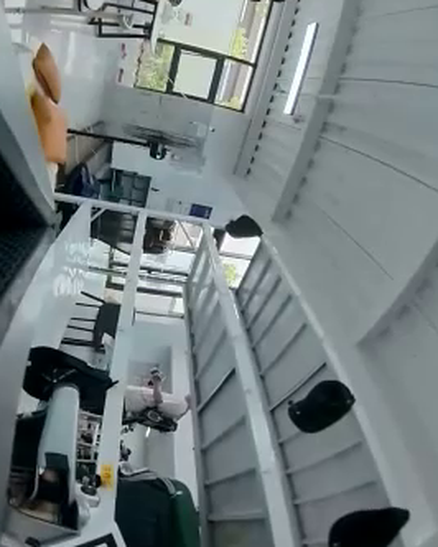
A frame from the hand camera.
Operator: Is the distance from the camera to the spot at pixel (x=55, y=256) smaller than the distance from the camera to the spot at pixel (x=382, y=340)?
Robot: Yes
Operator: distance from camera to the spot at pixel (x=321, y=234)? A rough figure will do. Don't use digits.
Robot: Two hundred seventy centimetres
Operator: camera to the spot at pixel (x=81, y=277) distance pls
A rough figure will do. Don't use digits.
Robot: One hundred fifty-two centimetres
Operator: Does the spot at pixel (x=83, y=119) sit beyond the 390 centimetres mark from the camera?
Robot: No
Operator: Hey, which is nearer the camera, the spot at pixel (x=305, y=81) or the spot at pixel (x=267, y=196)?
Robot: The spot at pixel (x=305, y=81)
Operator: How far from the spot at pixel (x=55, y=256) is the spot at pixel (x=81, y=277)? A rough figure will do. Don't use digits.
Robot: Sixty-two centimetres
